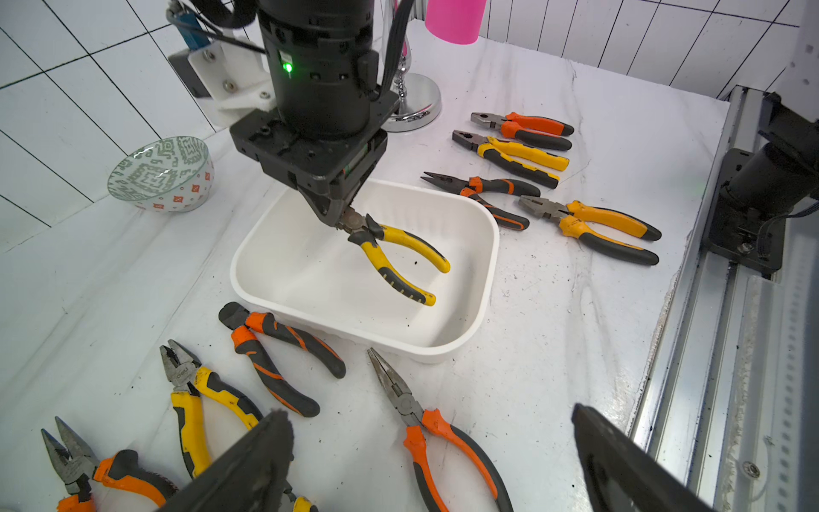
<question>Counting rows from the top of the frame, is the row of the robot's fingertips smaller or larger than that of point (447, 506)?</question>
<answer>Smaller.</answer>
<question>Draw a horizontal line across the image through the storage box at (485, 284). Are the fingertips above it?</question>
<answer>No.</answer>
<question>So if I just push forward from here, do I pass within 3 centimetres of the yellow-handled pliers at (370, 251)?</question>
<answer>No.</answer>
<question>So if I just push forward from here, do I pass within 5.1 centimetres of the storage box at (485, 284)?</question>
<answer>No.</answer>
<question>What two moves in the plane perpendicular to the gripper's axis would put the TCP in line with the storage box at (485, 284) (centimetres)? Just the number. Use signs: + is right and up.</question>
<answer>[5.2, -4.2]</answer>
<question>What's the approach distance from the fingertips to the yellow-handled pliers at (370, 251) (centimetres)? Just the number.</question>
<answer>14.7</answer>
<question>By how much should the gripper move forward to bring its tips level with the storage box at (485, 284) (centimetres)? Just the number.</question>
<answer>14.6</answer>
